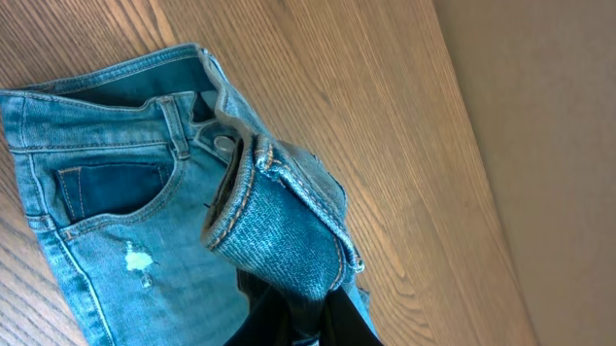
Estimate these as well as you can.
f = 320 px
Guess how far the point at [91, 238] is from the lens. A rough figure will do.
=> 235 mm
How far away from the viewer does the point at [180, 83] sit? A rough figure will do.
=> 263 mm
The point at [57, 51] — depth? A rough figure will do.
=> 226 mm
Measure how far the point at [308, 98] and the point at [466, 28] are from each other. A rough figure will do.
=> 290 mm
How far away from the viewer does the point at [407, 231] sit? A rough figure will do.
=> 439 mm
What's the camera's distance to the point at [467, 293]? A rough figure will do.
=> 524 mm
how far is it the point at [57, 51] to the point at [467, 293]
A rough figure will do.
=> 611 mm
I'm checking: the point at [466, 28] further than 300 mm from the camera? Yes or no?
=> Yes
